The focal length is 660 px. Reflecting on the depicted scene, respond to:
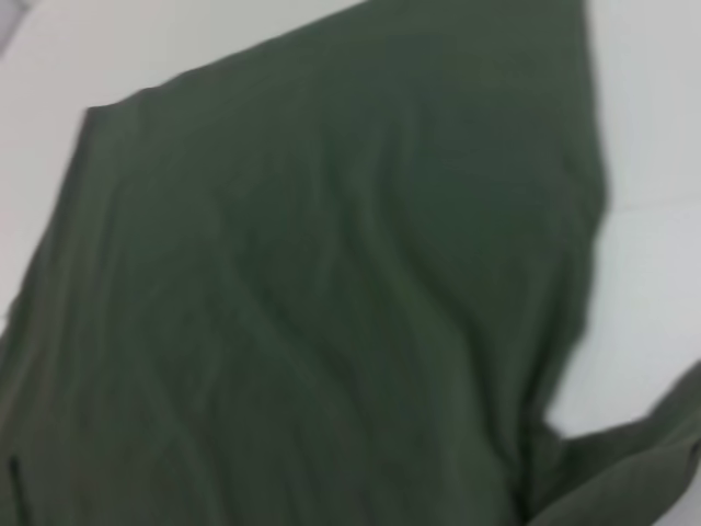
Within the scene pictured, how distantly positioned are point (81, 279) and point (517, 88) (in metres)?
0.390

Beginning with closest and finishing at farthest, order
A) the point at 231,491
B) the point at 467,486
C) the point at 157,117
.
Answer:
the point at 467,486 < the point at 231,491 < the point at 157,117

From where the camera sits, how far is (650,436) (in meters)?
0.294

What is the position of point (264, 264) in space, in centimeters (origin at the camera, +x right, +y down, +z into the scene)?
(-6.6, -0.1, 47.7)

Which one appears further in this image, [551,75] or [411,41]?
[411,41]

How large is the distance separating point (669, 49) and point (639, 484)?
0.899ft

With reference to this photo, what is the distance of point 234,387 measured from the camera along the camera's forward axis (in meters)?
0.423

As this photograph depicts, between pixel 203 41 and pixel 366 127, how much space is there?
1.027ft

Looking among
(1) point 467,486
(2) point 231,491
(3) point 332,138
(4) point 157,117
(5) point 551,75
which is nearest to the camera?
(1) point 467,486

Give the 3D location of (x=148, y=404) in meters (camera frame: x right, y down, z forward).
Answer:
(-0.141, 0.094, 0.452)

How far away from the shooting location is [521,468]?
305mm

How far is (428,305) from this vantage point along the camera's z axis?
1.273 ft

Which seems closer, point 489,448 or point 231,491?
point 489,448

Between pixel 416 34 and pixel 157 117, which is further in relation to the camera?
pixel 157 117

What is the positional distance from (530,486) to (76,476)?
30.4cm

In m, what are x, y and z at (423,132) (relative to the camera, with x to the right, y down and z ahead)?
(0.048, -0.096, 0.478)

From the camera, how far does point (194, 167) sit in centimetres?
59.7

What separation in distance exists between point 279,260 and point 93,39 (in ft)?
1.924

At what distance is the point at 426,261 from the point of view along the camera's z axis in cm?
40.8

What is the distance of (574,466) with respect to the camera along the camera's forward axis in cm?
30.2

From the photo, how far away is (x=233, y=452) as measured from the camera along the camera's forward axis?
15.52 inches

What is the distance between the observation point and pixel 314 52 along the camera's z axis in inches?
24.00

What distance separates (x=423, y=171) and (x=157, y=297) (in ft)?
0.743
